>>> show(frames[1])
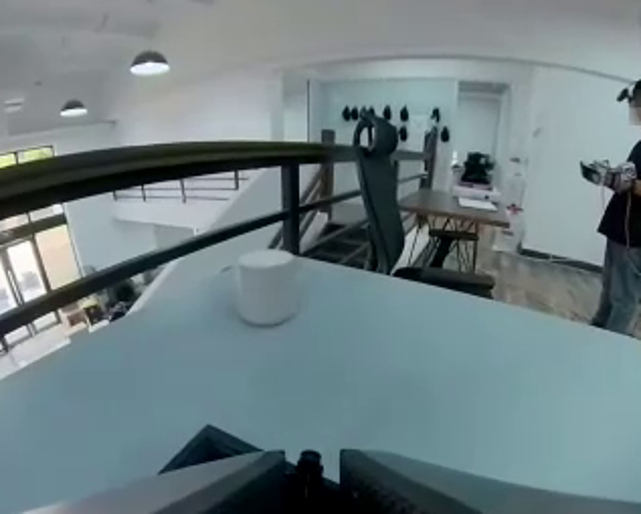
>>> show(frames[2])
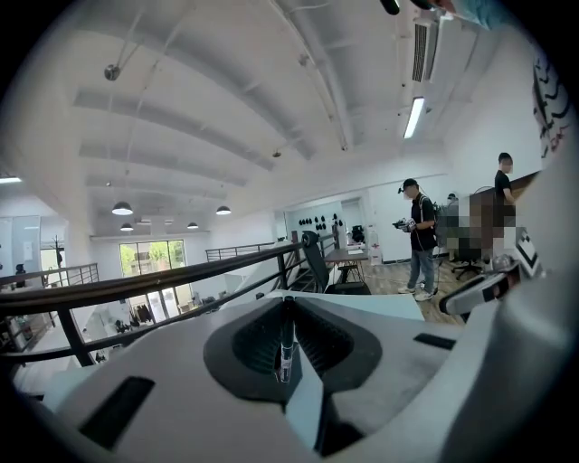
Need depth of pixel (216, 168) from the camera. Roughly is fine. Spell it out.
four hundred fifteen centimetres

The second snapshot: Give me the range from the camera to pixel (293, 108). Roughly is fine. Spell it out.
two hundred thirty-six centimetres

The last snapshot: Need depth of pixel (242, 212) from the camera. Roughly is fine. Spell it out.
five hundred eighty-six centimetres

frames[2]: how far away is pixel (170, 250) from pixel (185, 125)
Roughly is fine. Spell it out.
five hundred seventy-three centimetres

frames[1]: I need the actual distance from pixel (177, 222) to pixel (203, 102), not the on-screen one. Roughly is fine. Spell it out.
two hundred forty-four centimetres

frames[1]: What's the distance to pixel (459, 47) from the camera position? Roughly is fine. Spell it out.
three hundred twenty centimetres

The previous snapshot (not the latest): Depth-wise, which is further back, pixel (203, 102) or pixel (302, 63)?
pixel (203, 102)

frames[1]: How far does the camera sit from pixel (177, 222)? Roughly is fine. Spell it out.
six hundred seven centimetres

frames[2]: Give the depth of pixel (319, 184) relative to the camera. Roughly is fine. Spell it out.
four hundred thirty-one centimetres

